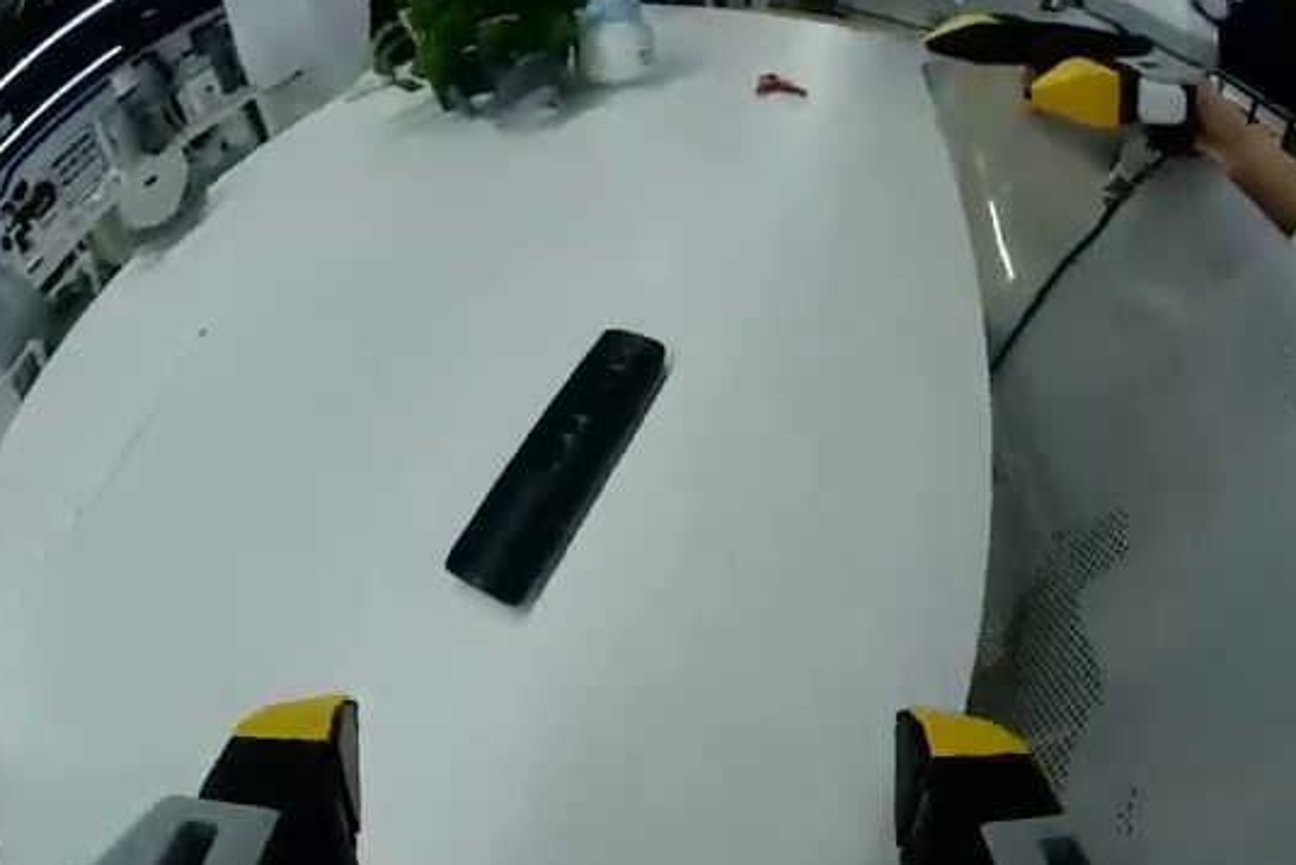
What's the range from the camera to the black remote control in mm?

around 206 mm

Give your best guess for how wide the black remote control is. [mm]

around 42 mm

